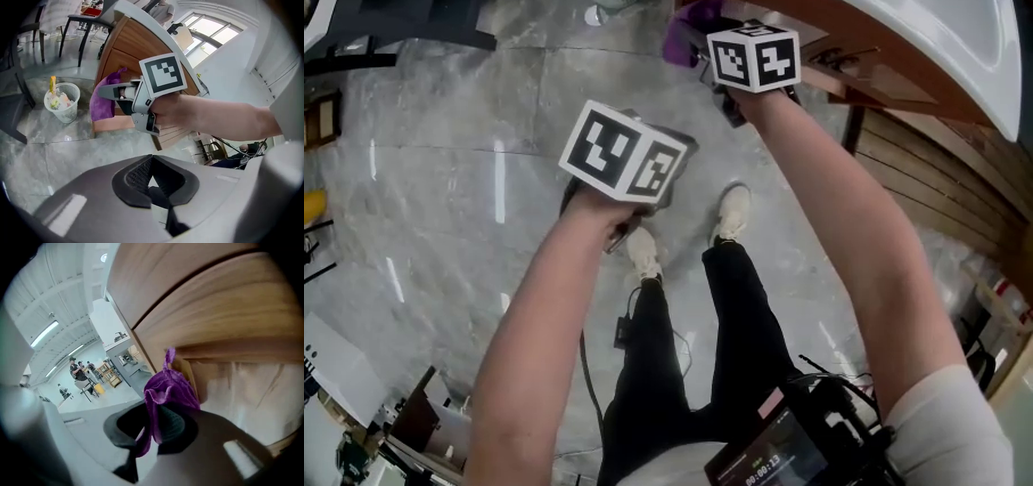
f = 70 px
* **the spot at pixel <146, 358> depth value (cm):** 11.2
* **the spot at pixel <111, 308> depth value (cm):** 254.7
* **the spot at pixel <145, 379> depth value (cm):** 105.7
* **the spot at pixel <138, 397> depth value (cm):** 104.8
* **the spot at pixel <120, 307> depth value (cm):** 7.8
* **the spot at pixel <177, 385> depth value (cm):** 8.9
